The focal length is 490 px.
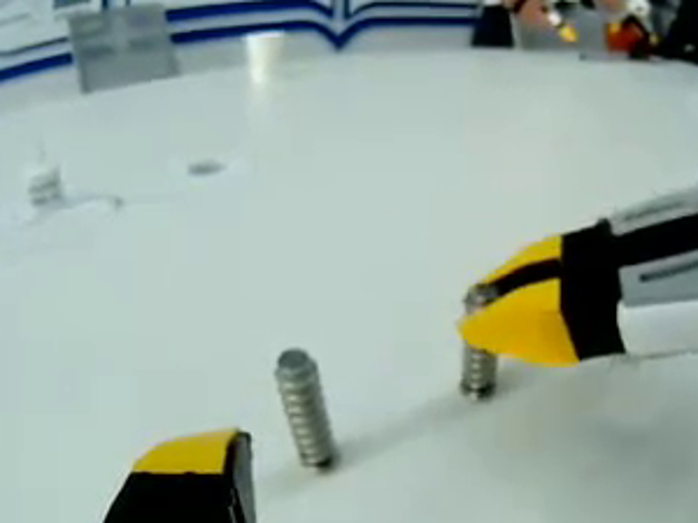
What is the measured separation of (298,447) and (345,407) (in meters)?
0.04

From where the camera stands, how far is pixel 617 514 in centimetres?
15.2

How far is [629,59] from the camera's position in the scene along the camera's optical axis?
123.5 centimetres

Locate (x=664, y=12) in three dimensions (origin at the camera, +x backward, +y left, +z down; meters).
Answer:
(-1.882, -1.521, -1.271)

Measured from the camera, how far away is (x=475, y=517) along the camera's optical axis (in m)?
0.17

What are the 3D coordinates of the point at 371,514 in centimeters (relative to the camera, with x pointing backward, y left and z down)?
(-17.2, -0.2, 9.6)

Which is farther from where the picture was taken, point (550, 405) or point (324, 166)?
point (324, 166)

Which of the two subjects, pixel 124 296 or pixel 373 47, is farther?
pixel 373 47

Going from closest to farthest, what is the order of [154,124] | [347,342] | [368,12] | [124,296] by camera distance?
[347,342]
[124,296]
[154,124]
[368,12]

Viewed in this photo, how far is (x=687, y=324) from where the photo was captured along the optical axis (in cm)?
12.4

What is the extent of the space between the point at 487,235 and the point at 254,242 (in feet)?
0.55

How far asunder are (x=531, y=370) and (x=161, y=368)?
191 mm

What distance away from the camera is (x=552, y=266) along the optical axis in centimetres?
19.4

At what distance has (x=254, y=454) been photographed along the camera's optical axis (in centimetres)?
20.1

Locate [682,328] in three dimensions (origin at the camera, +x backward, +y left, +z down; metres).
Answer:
(-0.126, -0.100, 0.024)

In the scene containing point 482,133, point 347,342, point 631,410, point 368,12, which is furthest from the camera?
point 368,12

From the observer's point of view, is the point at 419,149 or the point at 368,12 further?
the point at 368,12

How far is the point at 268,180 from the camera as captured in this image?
453 mm

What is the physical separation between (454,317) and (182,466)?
0.20 metres

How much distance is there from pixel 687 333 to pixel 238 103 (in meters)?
0.70

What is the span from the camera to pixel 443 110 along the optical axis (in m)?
0.65

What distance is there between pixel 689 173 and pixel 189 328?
1.643 feet

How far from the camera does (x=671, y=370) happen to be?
210mm
